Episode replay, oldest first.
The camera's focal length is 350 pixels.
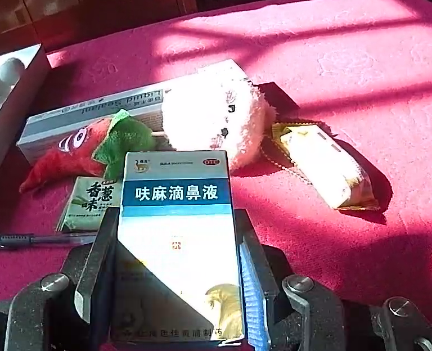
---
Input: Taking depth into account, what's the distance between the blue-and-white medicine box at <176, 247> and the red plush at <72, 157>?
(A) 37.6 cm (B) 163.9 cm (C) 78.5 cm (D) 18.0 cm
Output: D
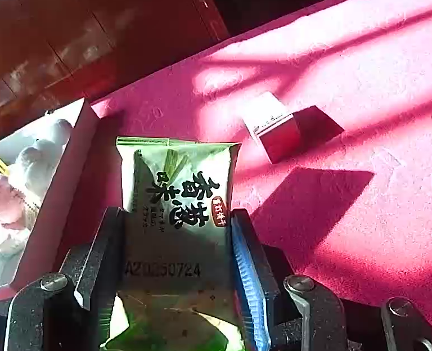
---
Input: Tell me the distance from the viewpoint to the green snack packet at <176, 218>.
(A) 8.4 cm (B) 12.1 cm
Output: B
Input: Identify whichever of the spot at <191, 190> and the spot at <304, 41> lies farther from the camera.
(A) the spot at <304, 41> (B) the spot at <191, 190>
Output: A
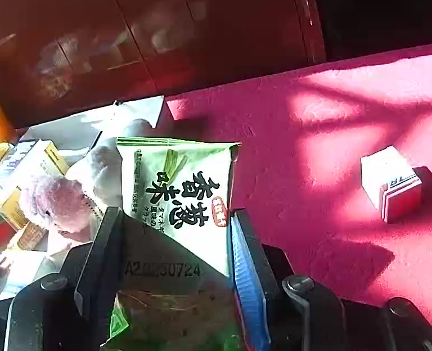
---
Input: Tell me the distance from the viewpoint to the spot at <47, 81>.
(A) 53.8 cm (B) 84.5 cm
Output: A
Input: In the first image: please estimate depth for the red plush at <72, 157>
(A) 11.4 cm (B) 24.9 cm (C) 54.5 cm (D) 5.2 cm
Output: B
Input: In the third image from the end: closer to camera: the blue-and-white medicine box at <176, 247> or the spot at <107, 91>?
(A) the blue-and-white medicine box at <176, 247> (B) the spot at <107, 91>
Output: A
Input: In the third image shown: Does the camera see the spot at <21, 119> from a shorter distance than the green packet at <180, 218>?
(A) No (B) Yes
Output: A
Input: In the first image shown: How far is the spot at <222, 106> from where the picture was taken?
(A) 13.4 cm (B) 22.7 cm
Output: B
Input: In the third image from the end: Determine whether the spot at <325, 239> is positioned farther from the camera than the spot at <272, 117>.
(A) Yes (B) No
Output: B
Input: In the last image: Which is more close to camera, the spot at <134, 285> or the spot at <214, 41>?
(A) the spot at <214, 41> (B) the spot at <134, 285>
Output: B
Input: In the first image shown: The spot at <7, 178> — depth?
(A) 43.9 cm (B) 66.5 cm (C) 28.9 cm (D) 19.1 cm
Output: C
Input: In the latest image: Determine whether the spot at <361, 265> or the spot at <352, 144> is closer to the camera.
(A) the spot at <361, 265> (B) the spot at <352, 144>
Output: A
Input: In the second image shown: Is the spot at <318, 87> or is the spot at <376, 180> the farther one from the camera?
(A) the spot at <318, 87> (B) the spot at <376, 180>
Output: A
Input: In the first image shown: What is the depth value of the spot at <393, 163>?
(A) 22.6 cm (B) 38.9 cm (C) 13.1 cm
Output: A
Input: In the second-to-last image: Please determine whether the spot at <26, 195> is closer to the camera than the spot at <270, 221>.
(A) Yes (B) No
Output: B
